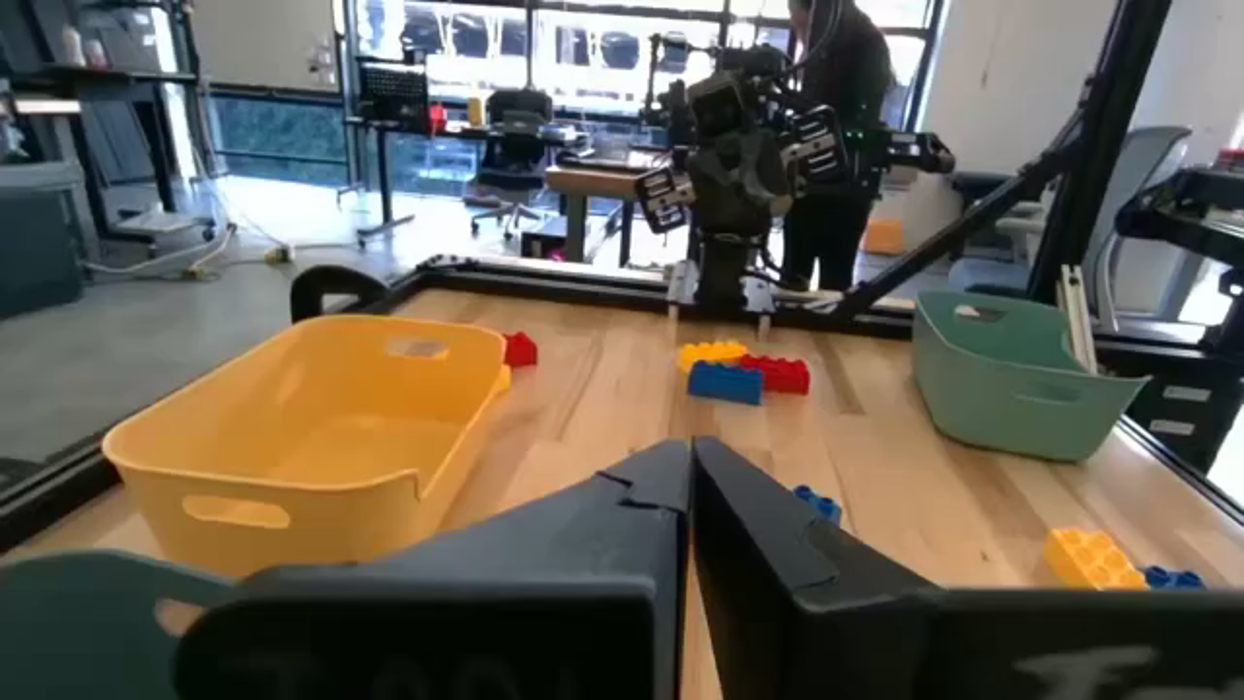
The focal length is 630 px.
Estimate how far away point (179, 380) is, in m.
2.207
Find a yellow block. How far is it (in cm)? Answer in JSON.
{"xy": [1091, 564], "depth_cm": 34.7}
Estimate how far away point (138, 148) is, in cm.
363.7
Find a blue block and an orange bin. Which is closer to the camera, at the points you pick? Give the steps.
Blue block: pixel (727, 382), depth ≈ 55.4 cm
Orange bin: pixel (296, 463), depth ≈ 40.3 cm
Depths: 40.3 < 55.4
Answer: orange bin
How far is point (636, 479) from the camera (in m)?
0.086
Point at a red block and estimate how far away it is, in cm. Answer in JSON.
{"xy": [788, 380], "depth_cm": 57.2}
